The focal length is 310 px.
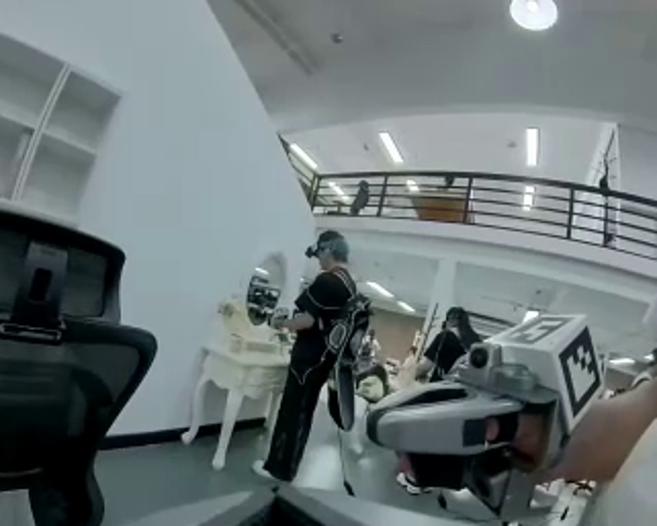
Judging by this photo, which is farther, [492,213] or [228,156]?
[492,213]

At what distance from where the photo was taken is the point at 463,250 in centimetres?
406.9

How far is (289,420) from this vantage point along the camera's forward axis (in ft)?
6.263

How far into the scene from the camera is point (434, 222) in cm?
431.1

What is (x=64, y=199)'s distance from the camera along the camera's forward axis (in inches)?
43.93

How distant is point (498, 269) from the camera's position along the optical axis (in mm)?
3834

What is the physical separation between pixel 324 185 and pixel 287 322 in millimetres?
4176

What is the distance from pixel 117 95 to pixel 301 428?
2211 millimetres

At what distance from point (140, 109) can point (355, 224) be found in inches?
145.29

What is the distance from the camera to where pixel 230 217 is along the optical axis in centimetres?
206.4

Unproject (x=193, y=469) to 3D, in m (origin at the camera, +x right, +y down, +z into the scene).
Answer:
(-0.812, 1.276, 1.515)

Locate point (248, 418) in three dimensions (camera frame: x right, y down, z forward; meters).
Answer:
(-0.676, 1.362, 2.415)

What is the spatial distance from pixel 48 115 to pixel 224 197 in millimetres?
1168

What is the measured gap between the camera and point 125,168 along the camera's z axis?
1386mm

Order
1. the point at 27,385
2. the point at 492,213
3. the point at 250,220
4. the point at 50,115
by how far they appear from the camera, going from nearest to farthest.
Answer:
the point at 27,385
the point at 50,115
the point at 250,220
the point at 492,213

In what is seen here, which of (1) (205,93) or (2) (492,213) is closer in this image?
(1) (205,93)

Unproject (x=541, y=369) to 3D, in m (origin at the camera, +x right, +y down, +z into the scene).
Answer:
(0.169, 0.075, 0.216)

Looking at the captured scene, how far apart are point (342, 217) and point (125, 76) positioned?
385.3cm

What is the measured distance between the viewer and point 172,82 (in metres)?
1.568

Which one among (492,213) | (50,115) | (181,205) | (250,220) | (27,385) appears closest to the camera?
(27,385)

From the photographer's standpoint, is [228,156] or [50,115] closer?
[50,115]

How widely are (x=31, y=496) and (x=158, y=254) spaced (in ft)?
4.698

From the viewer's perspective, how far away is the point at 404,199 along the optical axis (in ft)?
16.146
